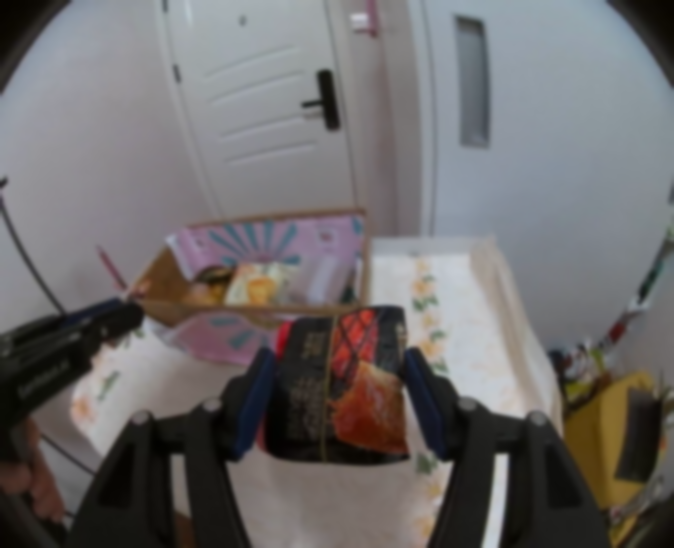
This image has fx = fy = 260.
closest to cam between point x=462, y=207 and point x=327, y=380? point x=327, y=380
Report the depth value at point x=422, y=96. 0.246 metres
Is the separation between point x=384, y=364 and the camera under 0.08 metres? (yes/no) no
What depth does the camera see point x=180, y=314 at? 0.243 metres
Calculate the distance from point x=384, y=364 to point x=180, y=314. 0.234 metres
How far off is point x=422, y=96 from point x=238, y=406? 0.355 metres
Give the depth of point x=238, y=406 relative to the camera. 0.071 metres
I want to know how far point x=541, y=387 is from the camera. 0.181 metres
